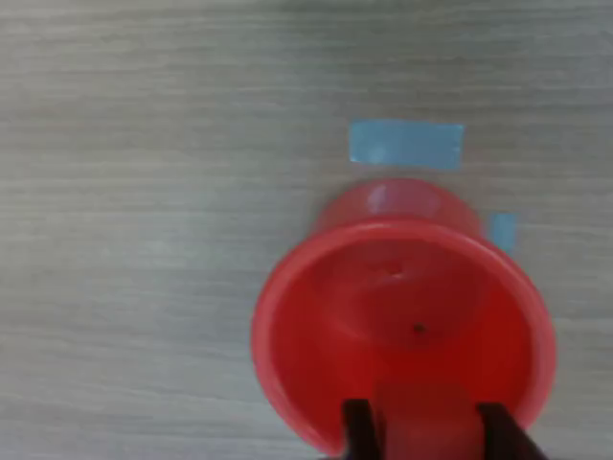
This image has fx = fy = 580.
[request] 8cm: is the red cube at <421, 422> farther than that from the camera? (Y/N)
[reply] Y
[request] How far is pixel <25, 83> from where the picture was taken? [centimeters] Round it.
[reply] 25
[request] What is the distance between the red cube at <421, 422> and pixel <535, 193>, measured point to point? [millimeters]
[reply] 128
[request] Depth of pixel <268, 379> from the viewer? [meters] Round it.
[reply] 0.20
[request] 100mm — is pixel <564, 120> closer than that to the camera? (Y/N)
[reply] N
